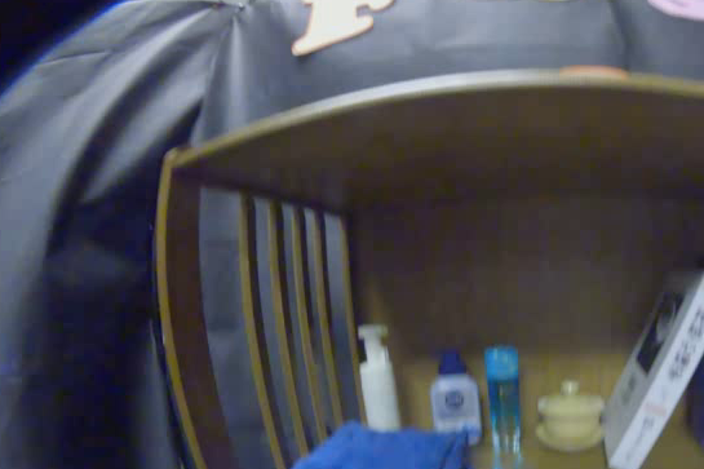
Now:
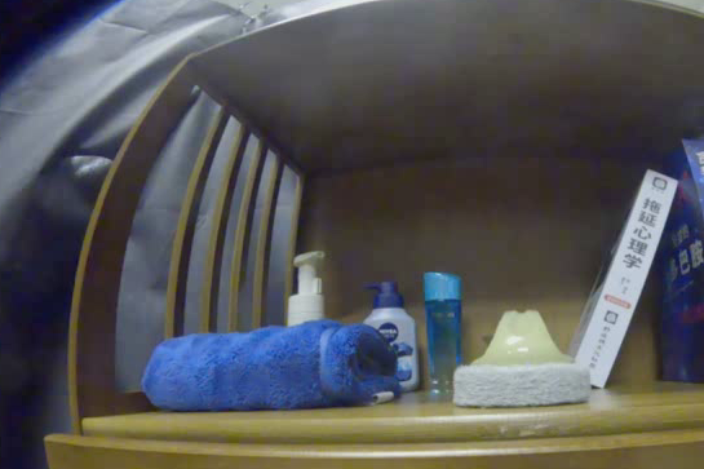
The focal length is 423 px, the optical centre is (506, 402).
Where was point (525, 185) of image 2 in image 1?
[578, 230]
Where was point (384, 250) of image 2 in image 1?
[438, 301]
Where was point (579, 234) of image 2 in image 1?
[629, 285]
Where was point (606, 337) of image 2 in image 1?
[642, 438]
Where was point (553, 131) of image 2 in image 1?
[611, 182]
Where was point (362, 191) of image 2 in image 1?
[410, 233]
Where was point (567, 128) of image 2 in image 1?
[626, 180]
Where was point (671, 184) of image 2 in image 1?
out of view
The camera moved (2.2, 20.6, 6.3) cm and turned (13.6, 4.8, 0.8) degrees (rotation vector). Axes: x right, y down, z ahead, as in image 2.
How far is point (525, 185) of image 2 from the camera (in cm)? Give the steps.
In image 1: (578, 230)
Lens distortion: too large to triangulate
Depth by eye ≈ 51.0 cm
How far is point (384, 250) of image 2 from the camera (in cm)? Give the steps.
In image 1: (438, 301)
Lens distortion: too large to triangulate
Depth by eye ≈ 51.0 cm
